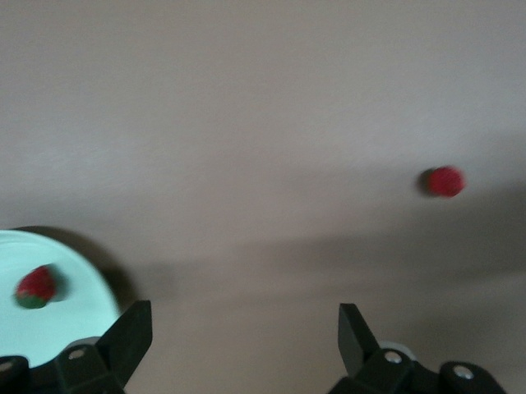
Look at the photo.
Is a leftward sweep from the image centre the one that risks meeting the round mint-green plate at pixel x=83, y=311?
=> yes
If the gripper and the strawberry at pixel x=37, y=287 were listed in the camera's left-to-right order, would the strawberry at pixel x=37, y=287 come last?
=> no
